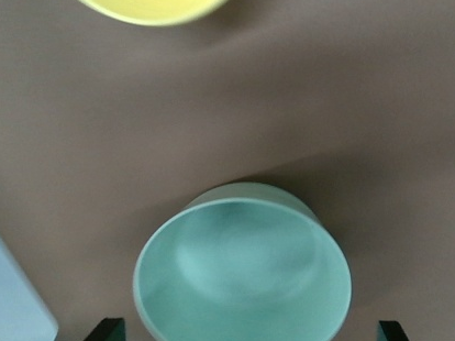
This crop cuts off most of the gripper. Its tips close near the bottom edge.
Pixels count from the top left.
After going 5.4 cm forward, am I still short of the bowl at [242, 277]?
yes
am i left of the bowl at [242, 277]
no
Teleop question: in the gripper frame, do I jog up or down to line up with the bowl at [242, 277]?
down
